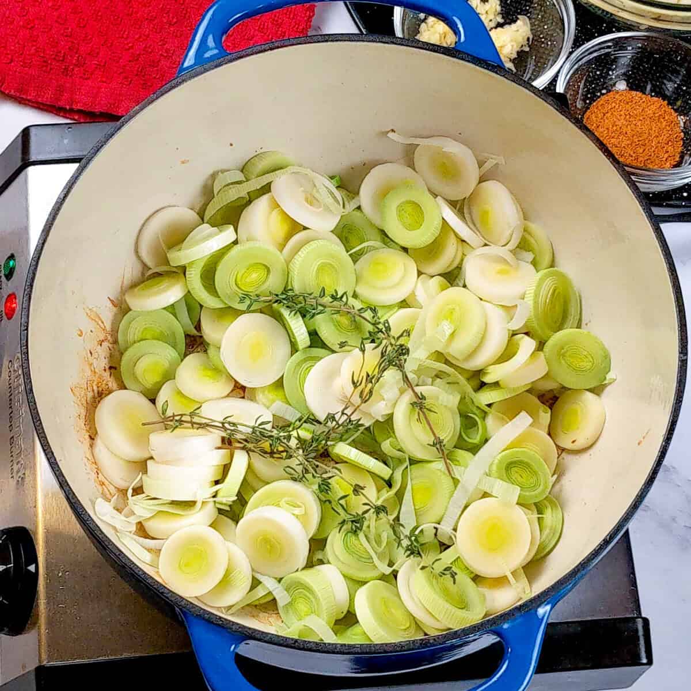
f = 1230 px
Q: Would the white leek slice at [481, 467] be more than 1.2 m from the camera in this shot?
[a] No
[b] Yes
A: a
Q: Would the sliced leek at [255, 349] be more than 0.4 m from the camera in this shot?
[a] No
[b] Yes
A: b
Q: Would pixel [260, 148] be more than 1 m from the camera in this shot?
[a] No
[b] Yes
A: a
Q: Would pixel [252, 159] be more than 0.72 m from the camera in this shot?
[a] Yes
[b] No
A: b
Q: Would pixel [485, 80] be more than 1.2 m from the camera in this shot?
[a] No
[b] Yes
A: a
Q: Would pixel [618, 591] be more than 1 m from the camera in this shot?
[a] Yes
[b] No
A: b
